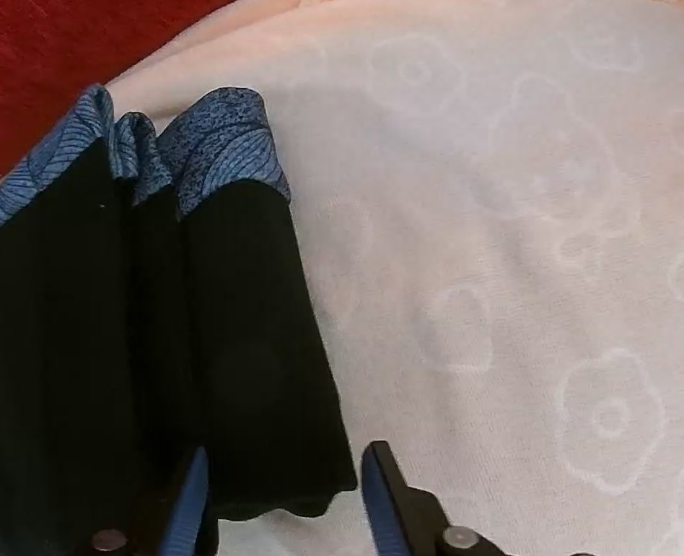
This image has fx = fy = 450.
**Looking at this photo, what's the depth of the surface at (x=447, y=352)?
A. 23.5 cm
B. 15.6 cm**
B

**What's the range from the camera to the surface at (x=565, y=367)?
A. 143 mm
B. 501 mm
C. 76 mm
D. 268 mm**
A

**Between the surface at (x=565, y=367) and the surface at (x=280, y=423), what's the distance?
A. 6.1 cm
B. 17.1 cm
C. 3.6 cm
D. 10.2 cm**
D

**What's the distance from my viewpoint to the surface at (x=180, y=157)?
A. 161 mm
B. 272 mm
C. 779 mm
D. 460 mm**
A

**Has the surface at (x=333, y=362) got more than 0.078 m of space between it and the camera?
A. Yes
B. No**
A

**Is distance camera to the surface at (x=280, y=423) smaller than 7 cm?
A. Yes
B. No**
B

